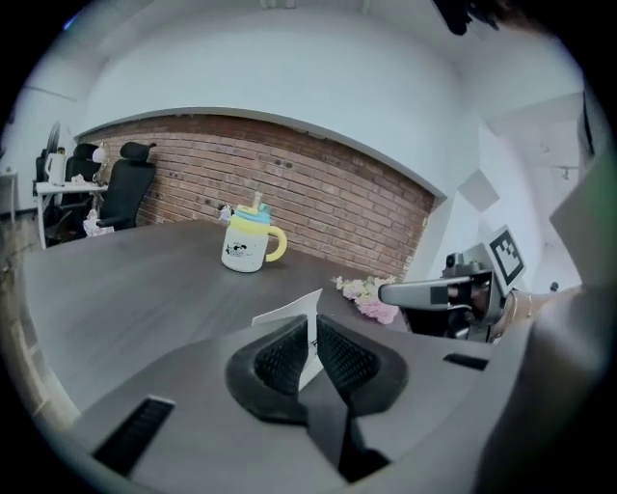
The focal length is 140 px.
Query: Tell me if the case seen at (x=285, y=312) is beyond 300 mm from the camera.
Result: no
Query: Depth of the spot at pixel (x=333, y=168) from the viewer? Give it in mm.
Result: 813 mm
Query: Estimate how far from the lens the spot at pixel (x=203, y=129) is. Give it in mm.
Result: 696 mm
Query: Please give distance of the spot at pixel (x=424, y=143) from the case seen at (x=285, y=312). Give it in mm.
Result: 1184 mm
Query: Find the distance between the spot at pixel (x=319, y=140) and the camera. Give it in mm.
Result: 769 mm
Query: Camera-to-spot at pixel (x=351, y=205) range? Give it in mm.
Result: 869 mm
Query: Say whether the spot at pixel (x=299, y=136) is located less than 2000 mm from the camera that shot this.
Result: yes
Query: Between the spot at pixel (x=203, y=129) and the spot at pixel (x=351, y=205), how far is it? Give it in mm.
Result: 1125 mm
